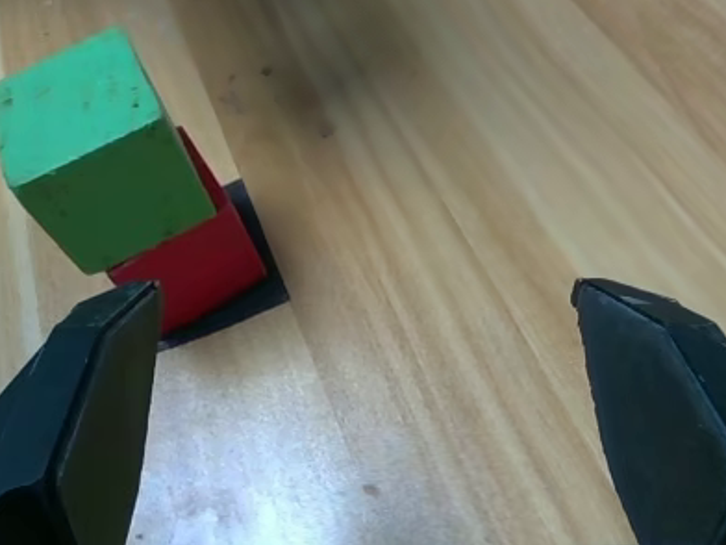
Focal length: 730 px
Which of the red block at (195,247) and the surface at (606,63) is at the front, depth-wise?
red block at (195,247)
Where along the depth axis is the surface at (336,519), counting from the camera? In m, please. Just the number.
0.193
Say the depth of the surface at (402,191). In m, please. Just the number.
0.247
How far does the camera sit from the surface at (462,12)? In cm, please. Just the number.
28.9
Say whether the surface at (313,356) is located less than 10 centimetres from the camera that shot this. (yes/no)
No.
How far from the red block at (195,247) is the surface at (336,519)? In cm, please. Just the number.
8.6
